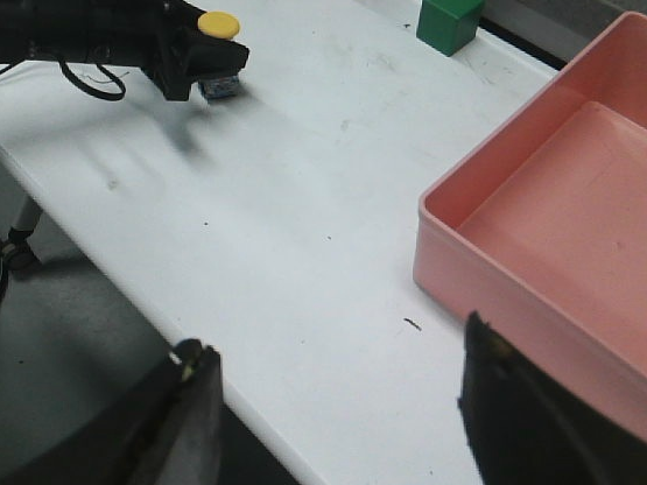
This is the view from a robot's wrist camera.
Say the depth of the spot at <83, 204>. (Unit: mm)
499 millimeters
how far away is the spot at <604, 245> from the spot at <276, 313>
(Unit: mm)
283 millimeters
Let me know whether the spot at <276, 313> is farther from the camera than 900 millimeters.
Nope
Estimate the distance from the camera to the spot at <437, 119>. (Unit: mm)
572 millimeters
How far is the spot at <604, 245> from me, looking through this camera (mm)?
490 millimeters
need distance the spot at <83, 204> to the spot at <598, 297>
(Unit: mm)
436 millimeters
